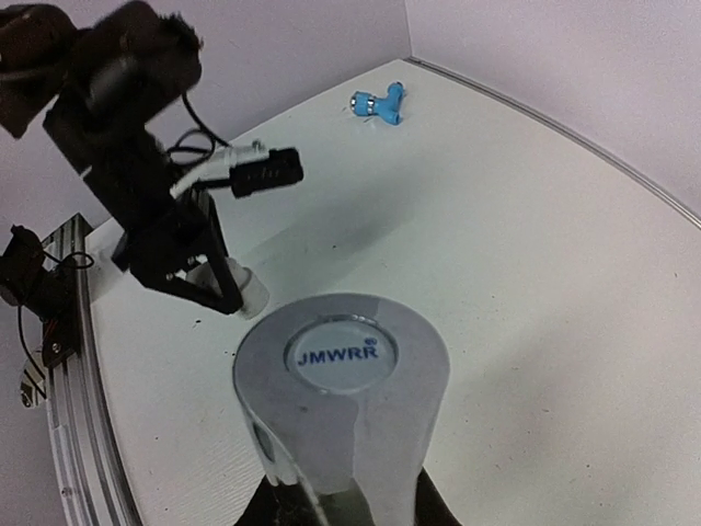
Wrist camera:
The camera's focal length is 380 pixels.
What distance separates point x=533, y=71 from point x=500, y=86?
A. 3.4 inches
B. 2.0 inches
A

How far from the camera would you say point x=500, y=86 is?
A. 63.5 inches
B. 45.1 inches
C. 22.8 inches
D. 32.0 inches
C

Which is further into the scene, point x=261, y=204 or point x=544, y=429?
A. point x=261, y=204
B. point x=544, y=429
A

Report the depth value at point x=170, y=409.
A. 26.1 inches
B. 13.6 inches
B

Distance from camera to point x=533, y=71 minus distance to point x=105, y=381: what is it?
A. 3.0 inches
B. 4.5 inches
B

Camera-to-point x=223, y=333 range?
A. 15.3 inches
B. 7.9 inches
A

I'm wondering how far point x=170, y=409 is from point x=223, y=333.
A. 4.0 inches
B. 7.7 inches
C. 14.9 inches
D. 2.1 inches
A

